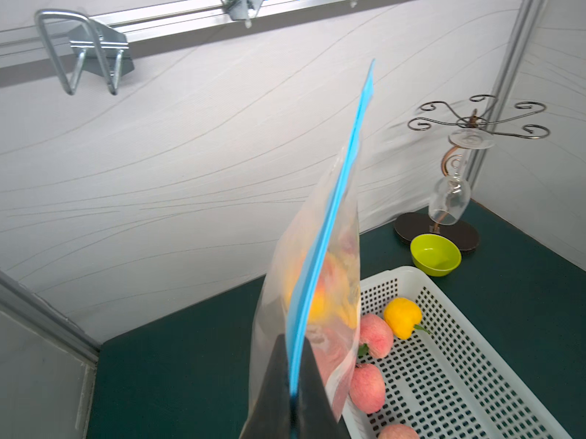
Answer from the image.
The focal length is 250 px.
1. I need the actual distance from point (417, 222) to point (512, 180), not the on-screen one.
Options: 26.4 inches | 12.2 inches
12.2 inches
2. Quick one: depth of point (519, 180)?
Options: 6.4 inches | 13.4 inches | 27.9 inches
27.9 inches
3. Measure the straight-line distance from point (244, 154) to point (201, 409).
Options: 37.6 inches | 75.5 inches | 18.7 inches | 9.3 inches
18.7 inches
4. Give the depth of point (512, 180) relative to the camera.
Options: 96.3 inches | 52.6 inches | 28.7 inches | 176.3 inches
28.7 inches
